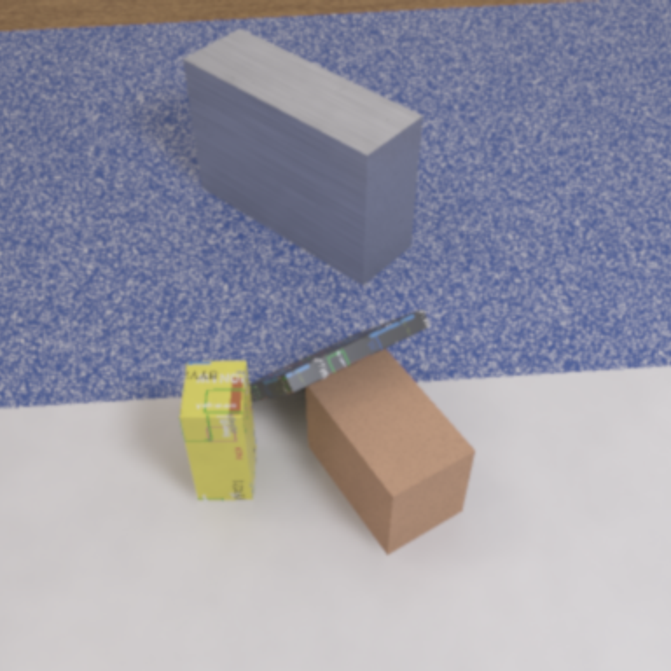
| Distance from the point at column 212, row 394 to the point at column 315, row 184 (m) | 0.185 |
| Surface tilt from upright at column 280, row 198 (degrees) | 0 |
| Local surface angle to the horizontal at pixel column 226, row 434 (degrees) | 90 |
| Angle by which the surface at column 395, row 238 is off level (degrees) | 90 |
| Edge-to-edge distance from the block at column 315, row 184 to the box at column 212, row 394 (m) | 0.144 |
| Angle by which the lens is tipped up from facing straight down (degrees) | 42 |
